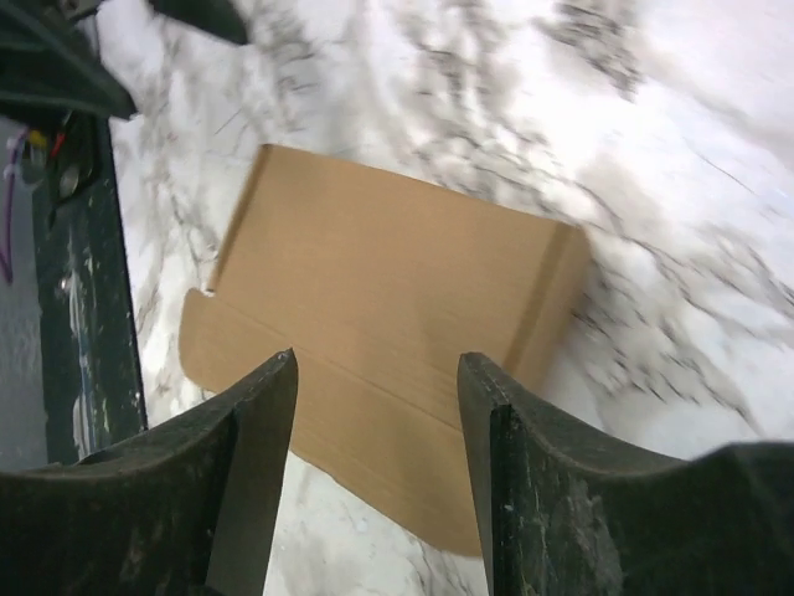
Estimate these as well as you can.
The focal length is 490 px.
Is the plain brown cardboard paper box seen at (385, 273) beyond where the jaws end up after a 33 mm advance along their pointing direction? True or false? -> True.
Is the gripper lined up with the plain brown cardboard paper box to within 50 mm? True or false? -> True.
